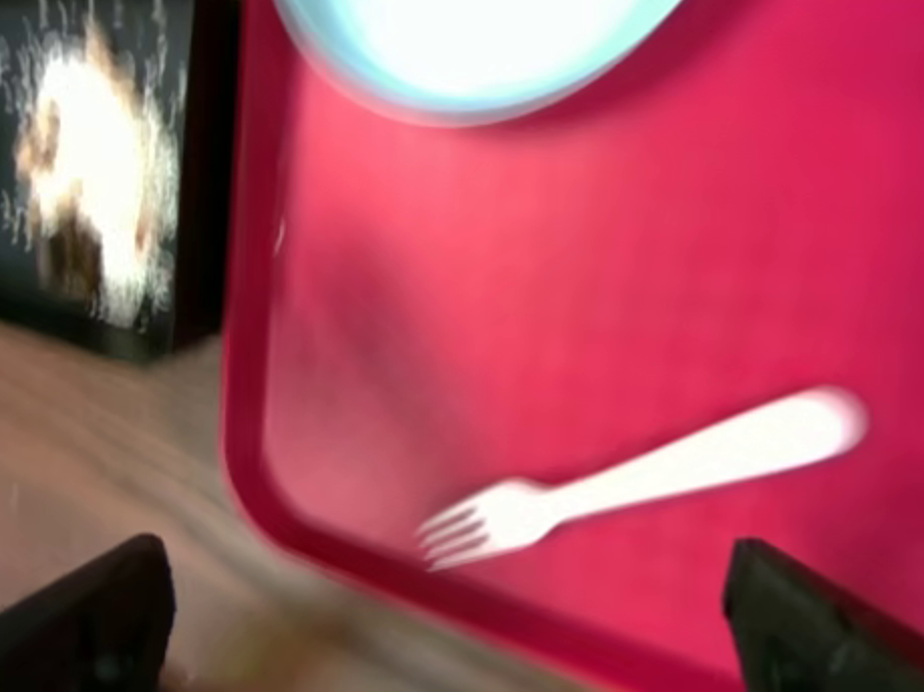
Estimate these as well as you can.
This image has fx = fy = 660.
Input: Tell me whether the red serving tray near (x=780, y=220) is above or below the gripper axis in the wrist view, and how far.
Output: up: 0.6 inches
Input: What's the sideways correction so the jaws line up with the red serving tray?
Output: right: 4.2 inches
Input: How far ahead of your fingertips is the red serving tray, counting only the way the gripper faces?
Output: roughly 5.3 inches
